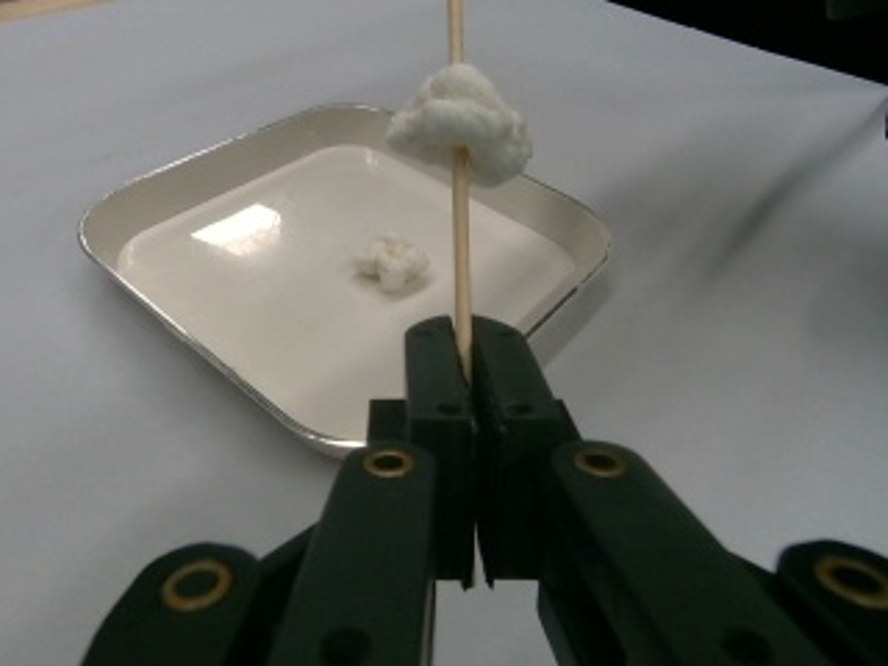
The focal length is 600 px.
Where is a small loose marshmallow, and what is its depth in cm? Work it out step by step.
Pixel: (392, 262)
Opposite edges: (381, 286), (403, 241)
Size in pixels = √((403 - 381)² + (286 - 241)²) = 50 px
Actual size ≈ 1.9 cm
Depth = focal length · actual size / size in pixels = 600 · 1.9 / 50 = 22.8 cm
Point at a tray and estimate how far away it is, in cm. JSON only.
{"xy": [226, 292], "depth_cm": 21.1}
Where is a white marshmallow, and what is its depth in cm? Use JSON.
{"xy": [462, 126], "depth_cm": 12.8}
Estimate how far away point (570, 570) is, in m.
0.068
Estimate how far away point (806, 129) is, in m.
0.349
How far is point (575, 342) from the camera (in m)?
0.210
